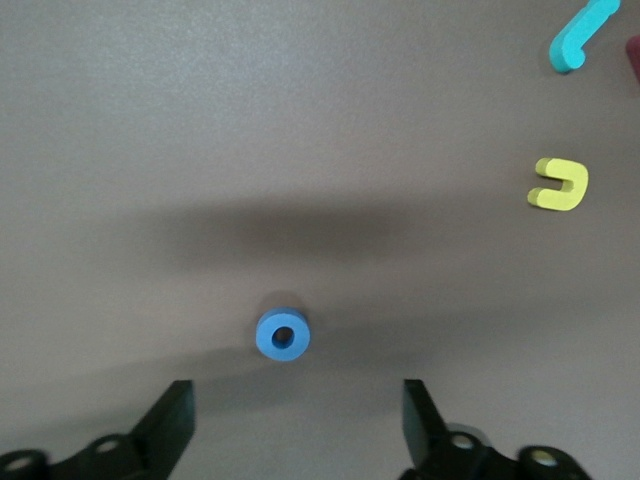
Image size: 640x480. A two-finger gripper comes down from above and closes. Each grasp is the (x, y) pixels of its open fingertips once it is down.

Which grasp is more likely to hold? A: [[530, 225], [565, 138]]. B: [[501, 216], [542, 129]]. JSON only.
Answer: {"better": "A", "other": "slips"}

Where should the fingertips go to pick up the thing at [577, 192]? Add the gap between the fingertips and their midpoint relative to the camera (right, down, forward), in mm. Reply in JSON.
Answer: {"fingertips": [[515, 176], [596, 192]], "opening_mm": 46, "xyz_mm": [113, -29, 185]}

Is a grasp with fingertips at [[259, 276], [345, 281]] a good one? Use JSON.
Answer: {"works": false, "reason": "misses"}

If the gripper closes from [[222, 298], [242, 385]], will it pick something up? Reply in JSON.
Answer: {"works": false, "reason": "misses"}

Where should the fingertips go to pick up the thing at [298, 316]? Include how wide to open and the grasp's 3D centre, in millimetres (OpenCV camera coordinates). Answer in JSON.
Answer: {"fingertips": [[232, 337], [331, 326]], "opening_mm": 47, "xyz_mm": [-19, 42, 184]}

